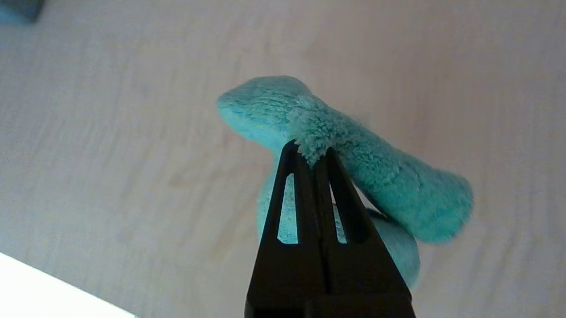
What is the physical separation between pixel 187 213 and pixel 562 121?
14.59 inches

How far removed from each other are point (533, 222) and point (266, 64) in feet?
0.973

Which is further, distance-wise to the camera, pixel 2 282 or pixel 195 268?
pixel 2 282

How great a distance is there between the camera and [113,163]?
0.377 meters

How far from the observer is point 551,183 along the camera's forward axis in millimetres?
253

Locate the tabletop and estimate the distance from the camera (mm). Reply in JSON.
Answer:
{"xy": [102, 134], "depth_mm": 389}

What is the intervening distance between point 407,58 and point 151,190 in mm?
315

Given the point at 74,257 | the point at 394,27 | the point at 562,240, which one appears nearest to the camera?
the point at 562,240

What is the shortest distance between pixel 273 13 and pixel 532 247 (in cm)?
34.4

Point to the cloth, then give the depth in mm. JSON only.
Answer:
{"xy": [361, 176], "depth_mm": 140}

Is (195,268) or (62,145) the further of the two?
(62,145)

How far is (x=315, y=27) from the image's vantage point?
0.337 metres

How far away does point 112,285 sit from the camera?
0.348 metres

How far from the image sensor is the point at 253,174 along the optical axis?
1.061 ft

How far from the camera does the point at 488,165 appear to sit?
0.880ft

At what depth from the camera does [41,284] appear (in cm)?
37.6

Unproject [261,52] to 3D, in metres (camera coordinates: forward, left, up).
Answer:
(0.348, 0.024, 0.121)

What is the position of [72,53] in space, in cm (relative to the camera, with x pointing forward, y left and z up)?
(42.9, 29.6, 14.9)

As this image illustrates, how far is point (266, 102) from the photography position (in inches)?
5.66
